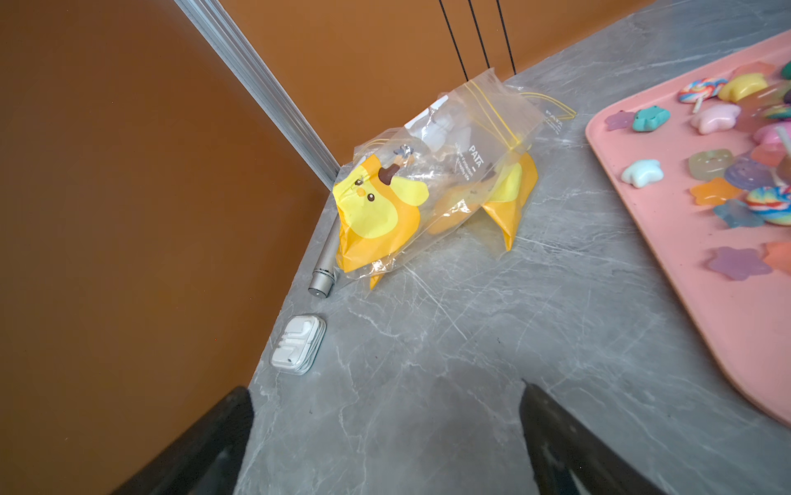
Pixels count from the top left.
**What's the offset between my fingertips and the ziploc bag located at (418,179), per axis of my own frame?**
Right 3.1 cm; up 1.7 cm; forward 20.7 cm

